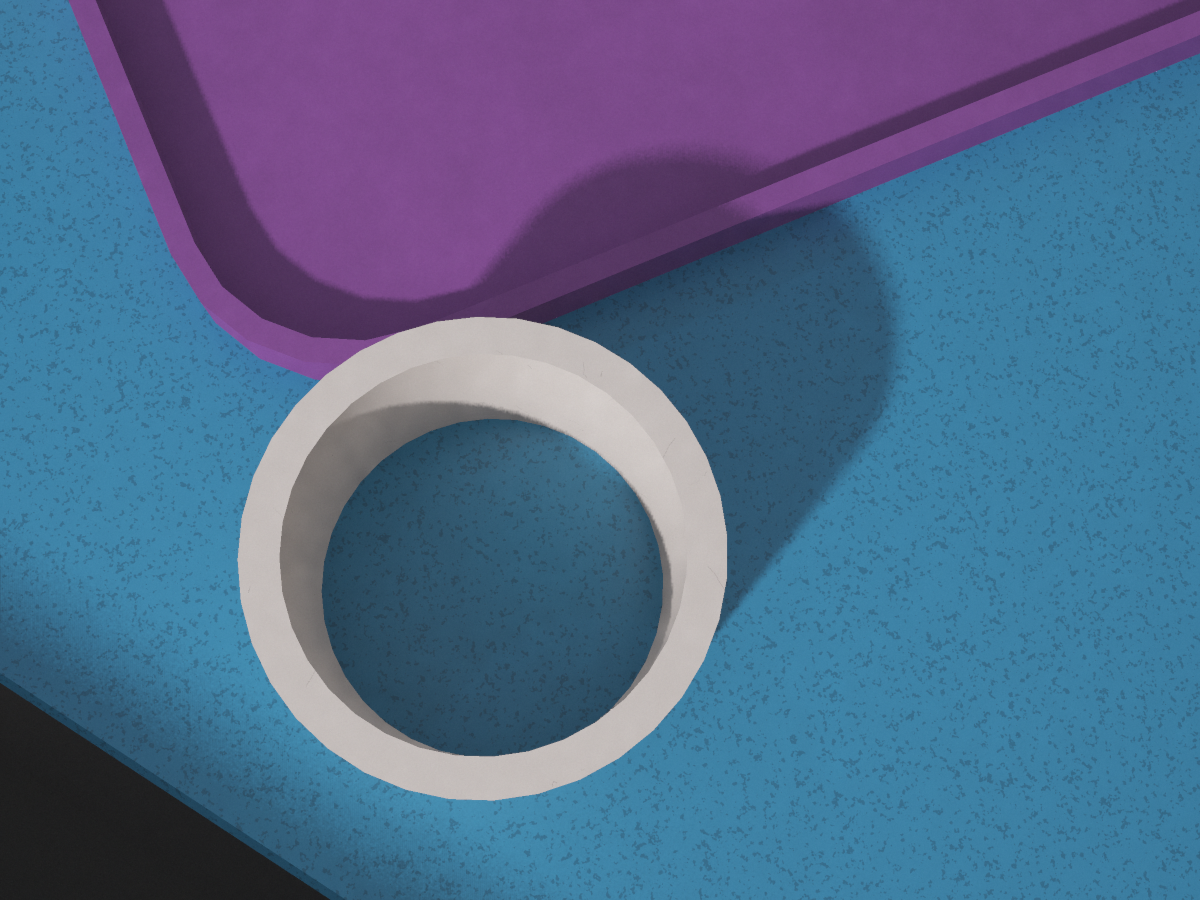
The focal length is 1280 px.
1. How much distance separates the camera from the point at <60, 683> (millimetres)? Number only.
277
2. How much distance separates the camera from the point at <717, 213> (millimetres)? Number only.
296
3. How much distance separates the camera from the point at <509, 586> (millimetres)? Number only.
286
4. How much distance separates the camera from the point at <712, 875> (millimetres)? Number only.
274
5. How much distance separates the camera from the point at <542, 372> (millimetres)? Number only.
256
